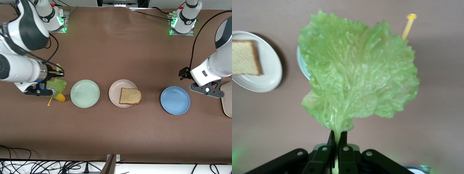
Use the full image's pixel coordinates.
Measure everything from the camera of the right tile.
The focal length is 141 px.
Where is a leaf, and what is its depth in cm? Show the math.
Position in the image: (358, 72)
Edges: (310, 76), (417, 72)
Apparent size = sqrt((417 - 310)^2 + (76 - 72)^2) = 107 px
Real size: about 10.7 cm
Depth = focal length * real size / apparent size = 141 * 10.7 / 107 = 14.1 cm
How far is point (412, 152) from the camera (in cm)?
59.8
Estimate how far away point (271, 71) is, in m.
0.47
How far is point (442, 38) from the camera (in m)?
0.39
